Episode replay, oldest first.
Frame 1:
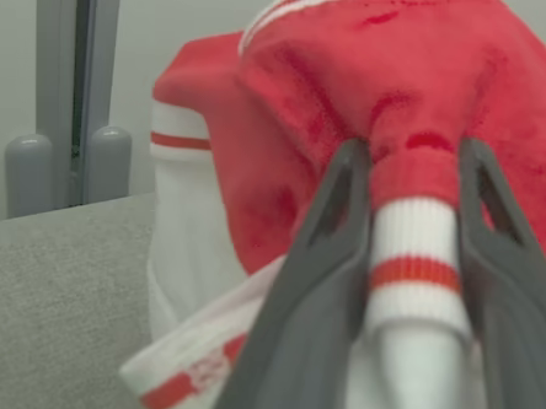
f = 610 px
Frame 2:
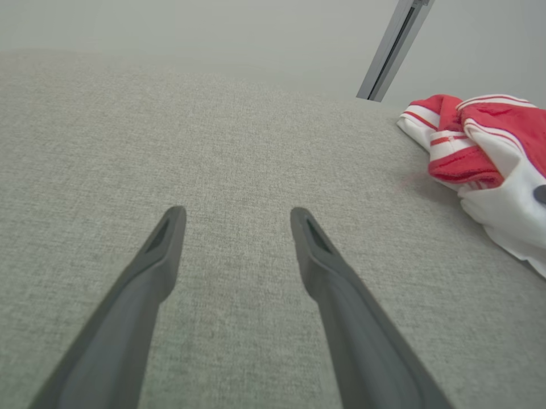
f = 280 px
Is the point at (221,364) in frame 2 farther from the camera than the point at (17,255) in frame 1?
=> No
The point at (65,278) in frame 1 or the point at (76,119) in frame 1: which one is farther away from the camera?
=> The point at (76,119) in frame 1
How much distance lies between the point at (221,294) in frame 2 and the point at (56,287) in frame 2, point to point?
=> 74mm
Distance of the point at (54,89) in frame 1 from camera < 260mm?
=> No
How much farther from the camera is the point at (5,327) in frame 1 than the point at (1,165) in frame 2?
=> 134mm
